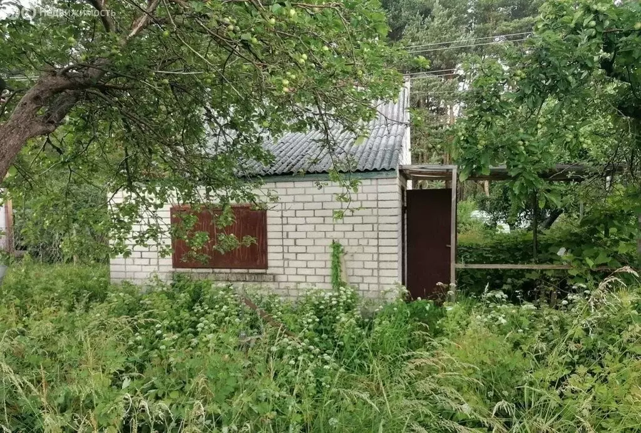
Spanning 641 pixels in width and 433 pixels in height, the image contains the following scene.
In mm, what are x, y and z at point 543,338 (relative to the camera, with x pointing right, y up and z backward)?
(1985, -1086, -3715)

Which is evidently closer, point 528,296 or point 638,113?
point 638,113

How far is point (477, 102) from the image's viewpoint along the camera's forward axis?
441 centimetres

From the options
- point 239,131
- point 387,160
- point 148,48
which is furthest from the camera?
point 387,160

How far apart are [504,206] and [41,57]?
1220cm

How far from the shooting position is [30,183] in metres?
4.92

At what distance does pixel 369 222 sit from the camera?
6.15 metres

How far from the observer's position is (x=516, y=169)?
4469mm

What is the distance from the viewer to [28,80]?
4363 mm

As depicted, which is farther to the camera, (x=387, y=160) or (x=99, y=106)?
(x=387, y=160)

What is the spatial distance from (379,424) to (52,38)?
4271mm

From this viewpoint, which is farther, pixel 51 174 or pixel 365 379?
pixel 51 174

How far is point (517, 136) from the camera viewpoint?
4355mm

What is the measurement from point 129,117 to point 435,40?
59.5 ft

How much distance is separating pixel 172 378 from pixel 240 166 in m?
2.86

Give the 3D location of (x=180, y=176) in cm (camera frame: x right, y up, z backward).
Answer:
(-159, 45, -473)

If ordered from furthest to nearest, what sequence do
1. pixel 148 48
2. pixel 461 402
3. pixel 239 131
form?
pixel 239 131 → pixel 148 48 → pixel 461 402

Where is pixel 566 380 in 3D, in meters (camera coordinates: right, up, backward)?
(1.83, -1.22, -3.10)

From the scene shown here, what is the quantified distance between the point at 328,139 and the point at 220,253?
2.93m

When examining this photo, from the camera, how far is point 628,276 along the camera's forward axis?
487cm

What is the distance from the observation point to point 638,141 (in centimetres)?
451

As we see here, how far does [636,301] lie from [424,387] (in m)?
2.53

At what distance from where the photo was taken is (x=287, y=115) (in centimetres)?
452
